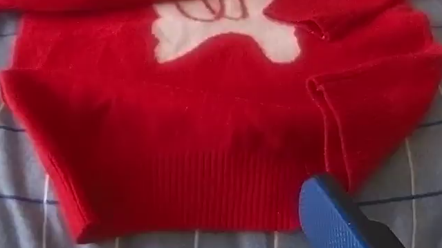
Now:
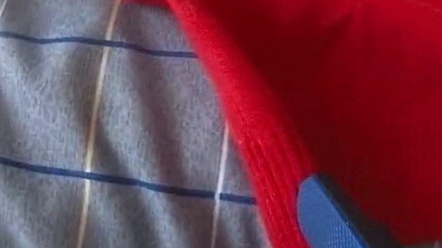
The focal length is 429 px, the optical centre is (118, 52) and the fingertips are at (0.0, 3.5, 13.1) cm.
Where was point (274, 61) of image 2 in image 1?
[64, 129]
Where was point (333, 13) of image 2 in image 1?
[97, 103]
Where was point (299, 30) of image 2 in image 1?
[80, 112]
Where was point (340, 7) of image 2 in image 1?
[104, 97]
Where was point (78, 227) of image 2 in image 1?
out of view
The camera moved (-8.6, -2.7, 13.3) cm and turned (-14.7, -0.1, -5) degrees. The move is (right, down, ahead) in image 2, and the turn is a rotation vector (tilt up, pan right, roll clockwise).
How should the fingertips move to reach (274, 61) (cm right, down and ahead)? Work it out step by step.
Match in image 1: (64, 129)
Lens distortion: small
Corrected for the turn = (64, 129) rotated by (14.7, 0.1, 5) degrees = (64, 13)
Parallax in x = 64 − 274 = -210 px
Pixels from centre = 64 − 118 = -54 px
Depth = (focal length × move right − pixels from centre × move ahead) ÷ parallax = (429 × (-8.6) − (-54) × 13.3) ÷ (-210) = (-3689.4 − (-718.2)) ÷ (-210) = -2971.2 ÷ (-210) = 14.1 cm
Right of the camera ≈ 5.4 cm
Down from the camera ≈ 0.3 cm
From the fingertips = (right, down, depth) − fingertips = (5.4, 0.3, 14.1) − (0.0, 3.5, 13.1) = (5.4, -3.2, 1.0) cm
Would closing now pinch that exact spot? no
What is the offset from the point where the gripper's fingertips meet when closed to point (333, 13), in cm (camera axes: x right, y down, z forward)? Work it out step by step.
Match in image 1: (97, 103)
Lens distortion: too large to triangulate
Depth ≈ 13.8 cm
Right of the camera ≈ 7.7 cm
Down from the camera ≈ -1.4 cm
From the fingertips = (right, down, depth) − fingertips = (7.7, -1.4, 13.8) − (0.0, 3.5, 13.1) = (7.7, -4.9, 0.7) cm
Would closing now pinch that exact spot? no
